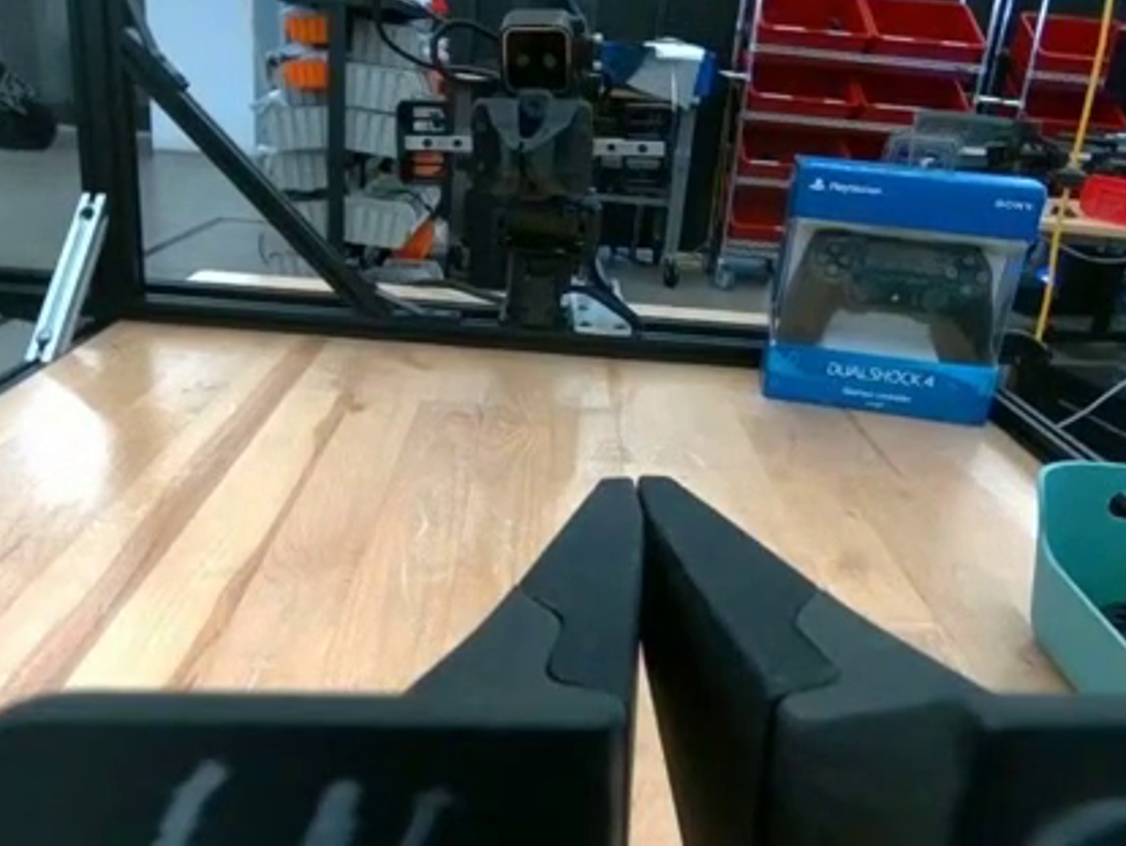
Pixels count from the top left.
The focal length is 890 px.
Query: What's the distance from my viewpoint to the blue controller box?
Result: Around 63.2 cm.
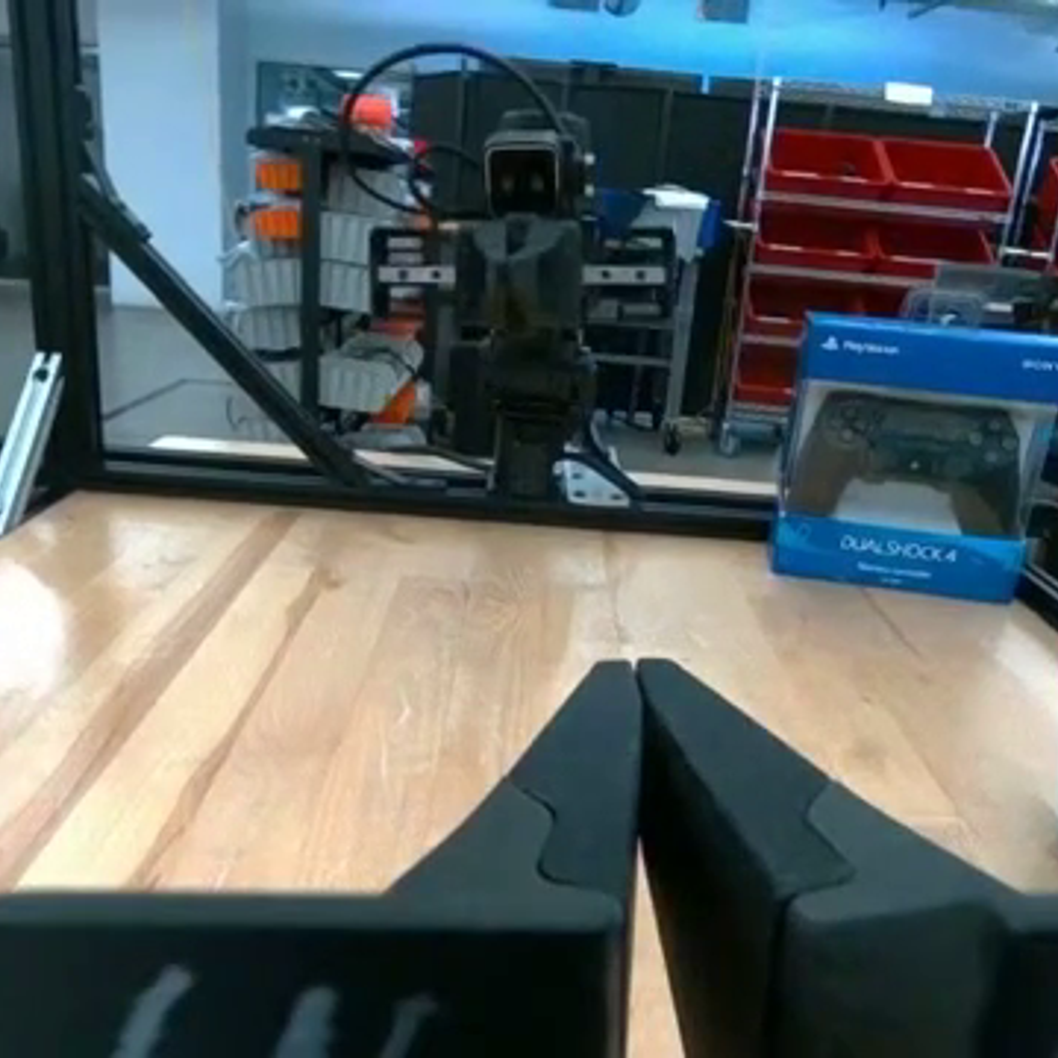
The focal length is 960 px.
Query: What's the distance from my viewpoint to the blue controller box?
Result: Around 63.2 cm.
